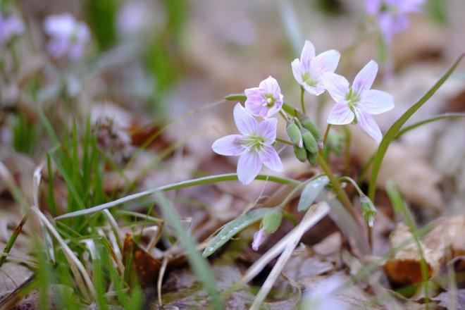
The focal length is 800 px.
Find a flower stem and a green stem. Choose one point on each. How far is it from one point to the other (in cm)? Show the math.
Flower stem: pixel (336, 185), depth ≈ 20.0 cm
Green stem: pixel (177, 186), depth ≈ 19.2 cm
Offset in the image plane ≈ 3.9 cm
Depth offset = 20.0 − 19.2 = 0.8 cm
Total distance = √(offset in the image plane² + depth offset²) = √(3.9² + 0.8²) = 4.0 cm
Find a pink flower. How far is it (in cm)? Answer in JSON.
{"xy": [358, 100], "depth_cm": 18.9}
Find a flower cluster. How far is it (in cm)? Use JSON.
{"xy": [299, 122], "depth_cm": 19.2}
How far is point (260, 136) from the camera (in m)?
0.190
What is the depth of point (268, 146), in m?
0.190
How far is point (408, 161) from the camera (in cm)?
28.1
